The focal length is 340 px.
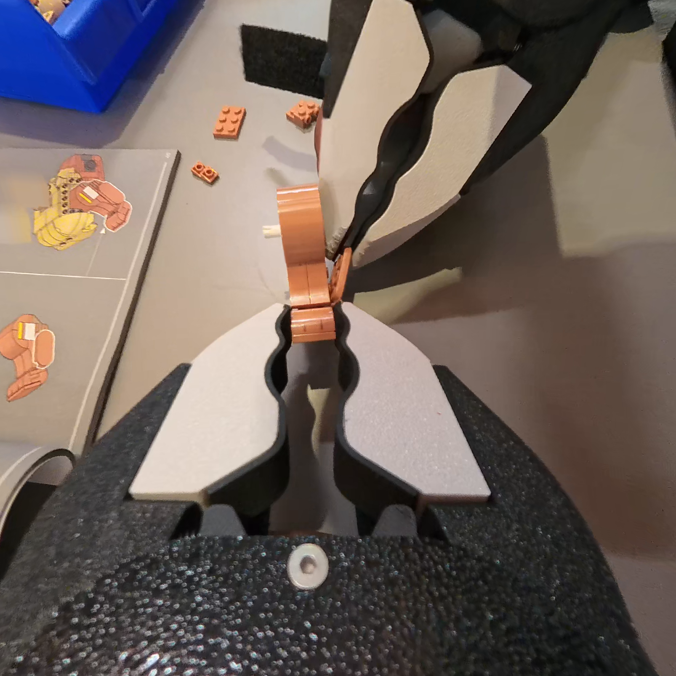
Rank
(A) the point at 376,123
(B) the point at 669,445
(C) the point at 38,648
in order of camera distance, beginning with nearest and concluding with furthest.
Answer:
(C) the point at 38,648
(A) the point at 376,123
(B) the point at 669,445

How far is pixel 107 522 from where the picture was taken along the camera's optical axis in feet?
0.181

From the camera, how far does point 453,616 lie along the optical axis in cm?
4.6

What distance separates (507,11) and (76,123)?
262mm

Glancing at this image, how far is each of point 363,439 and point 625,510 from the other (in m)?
0.134

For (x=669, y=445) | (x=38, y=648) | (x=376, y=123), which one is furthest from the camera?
(x=669, y=445)

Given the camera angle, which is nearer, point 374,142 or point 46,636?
point 46,636

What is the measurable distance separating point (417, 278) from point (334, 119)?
0.273ft

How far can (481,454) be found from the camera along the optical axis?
0.072 m

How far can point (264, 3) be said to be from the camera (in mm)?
259

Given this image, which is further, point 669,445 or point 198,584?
point 669,445

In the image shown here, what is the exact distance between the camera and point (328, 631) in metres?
0.043

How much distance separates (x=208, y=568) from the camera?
0.048 metres

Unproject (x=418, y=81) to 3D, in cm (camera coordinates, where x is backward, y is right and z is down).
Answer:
(-12.3, 2.8, -9.2)

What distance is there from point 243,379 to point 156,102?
0.245m

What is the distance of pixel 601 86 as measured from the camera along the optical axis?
0.721 ft

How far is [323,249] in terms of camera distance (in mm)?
130

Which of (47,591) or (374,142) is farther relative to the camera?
(374,142)

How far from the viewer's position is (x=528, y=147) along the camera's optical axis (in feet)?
0.671

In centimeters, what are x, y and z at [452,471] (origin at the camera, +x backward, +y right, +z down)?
(-6.9, 2.2, 2.6)

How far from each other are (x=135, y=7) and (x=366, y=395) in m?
0.287

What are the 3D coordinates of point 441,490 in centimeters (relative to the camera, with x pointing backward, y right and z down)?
(-6.5, 1.9, 2.8)

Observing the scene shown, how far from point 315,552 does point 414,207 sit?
0.425ft
